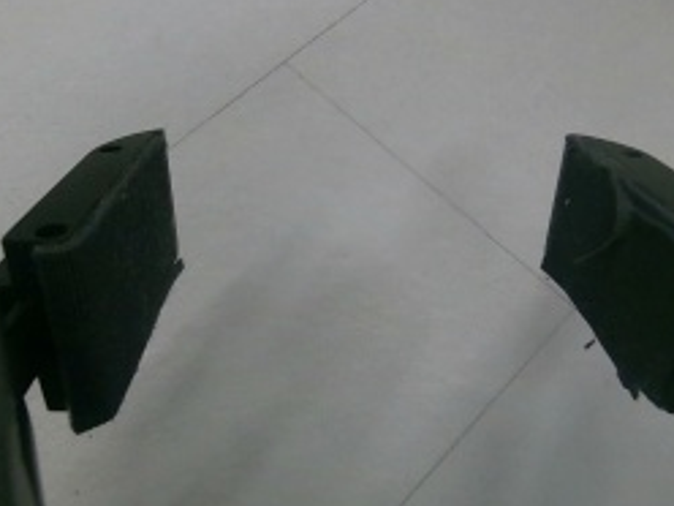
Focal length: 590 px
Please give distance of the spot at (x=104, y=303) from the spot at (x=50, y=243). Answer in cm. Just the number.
1.2
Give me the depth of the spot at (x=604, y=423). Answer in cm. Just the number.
11.9
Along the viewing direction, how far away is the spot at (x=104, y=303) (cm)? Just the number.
8.1
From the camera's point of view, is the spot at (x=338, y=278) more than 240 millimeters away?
No.
